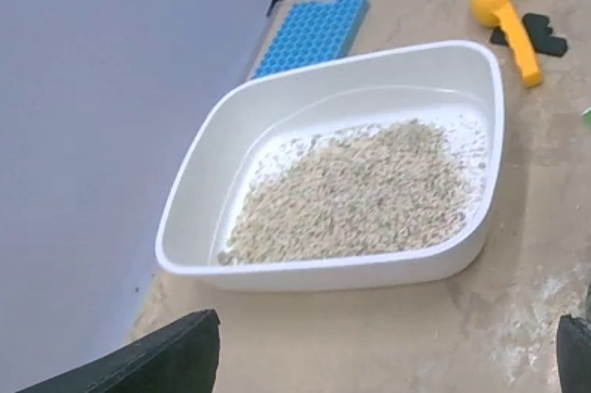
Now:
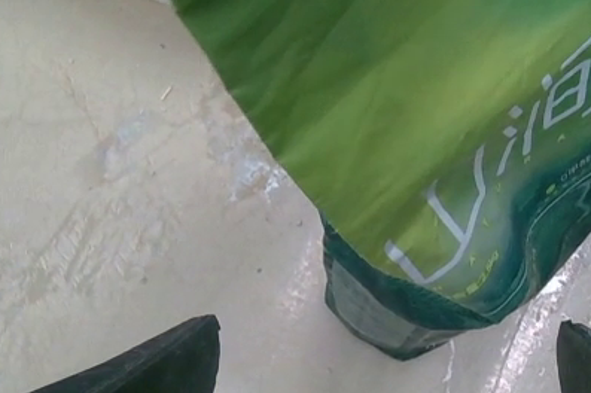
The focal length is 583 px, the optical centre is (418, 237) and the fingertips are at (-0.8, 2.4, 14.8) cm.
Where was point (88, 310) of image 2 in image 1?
out of view
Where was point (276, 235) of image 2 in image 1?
[552, 389]
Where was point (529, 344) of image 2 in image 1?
out of view
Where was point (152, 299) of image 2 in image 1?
out of view
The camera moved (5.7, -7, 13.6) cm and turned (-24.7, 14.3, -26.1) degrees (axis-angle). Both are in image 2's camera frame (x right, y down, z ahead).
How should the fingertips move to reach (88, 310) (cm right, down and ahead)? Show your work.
Match in image 1: out of view, so can't triangulate
Depth ~ 32.6 cm
Right of the camera ~ -18.7 cm
Down from the camera ~ 4.2 cm
Offset = (right, down, depth) - fingertips = (-18.7, 4.2, 32.6) - (-0.8, 2.4, 14.8) = (-17.9, 1.8, 17.8) cm
If I closed now, would that point be between the fingertips? no
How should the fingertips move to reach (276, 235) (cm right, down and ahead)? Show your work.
Match in image 1: (552, 389)
Lens distortion: small
Without the rotation = (552, 389) rotated by (24.7, -14.3, 26.1) degrees = (385, 149)
Shift in x = 385 - 276 = 109 px
Pixels from centre = 385 - 418 = -33 px
Depth = (focal length * move right - pixels from centre * move ahead) / shift = (583 * 5.7 - (-33) * 13.6) / 109 = (3323.1 - (-448.8)) / 109 = 3771.9 / 109 = 34.6 cm
Right of the camera = (x - centre x) * depth / focal length = (276 - 418) * 34.6 / 583 = -8.4 cm
Down from the camera = (y - centre y) * depth / focal length = (235 - 237) * 34.6 / 583 = -0.1 cm
Offset = (right, down, depth) - fingertips = (-8.4, -0.1, 34.6) - (-0.8, 2.4, 14.8) = (-7.6, -2.5, 19.8) cm
If I closed now, would that point be between the fingertips? no
